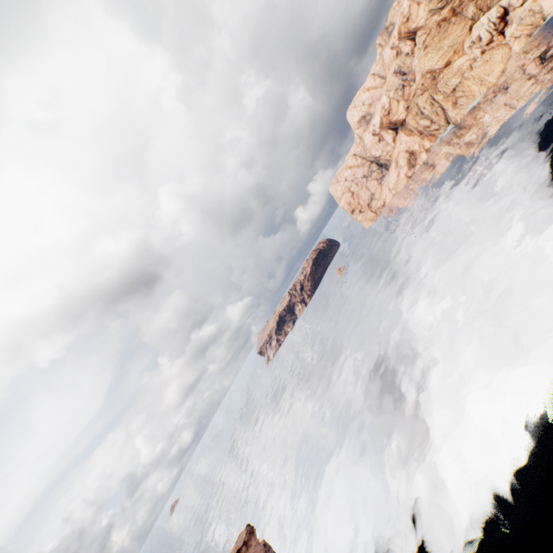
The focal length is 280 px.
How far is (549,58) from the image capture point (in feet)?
202

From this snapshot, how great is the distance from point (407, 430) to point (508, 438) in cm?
1466

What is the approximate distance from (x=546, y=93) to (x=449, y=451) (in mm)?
68962

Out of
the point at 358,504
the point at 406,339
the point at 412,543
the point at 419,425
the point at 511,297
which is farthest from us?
the point at 406,339

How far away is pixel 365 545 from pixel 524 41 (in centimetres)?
12583

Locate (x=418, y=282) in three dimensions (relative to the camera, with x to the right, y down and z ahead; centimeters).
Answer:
(3086, 141, 6003)

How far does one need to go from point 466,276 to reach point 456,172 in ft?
140

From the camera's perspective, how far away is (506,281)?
1483 inches

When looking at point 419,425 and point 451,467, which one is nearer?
point 451,467

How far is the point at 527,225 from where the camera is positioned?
39.8 metres

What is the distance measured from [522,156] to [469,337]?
37075 millimetres

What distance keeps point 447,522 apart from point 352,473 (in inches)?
785

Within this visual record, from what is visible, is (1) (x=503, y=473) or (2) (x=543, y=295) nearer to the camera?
(1) (x=503, y=473)

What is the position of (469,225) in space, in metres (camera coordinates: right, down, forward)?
(37.61, -9.84, 53.84)

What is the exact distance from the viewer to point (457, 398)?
3459 centimetres

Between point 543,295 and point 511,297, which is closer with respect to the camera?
point 543,295

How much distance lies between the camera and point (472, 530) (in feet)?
83.1

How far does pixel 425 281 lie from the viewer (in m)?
57.7

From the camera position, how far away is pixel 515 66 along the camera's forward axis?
77.0 m

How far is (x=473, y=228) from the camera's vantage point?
52188mm

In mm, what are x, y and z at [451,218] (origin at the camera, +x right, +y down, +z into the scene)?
(39531, -13177, 62469)

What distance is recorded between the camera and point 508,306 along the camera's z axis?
35.2 meters

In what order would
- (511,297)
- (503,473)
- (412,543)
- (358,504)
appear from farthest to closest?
(358,504)
(511,297)
(412,543)
(503,473)
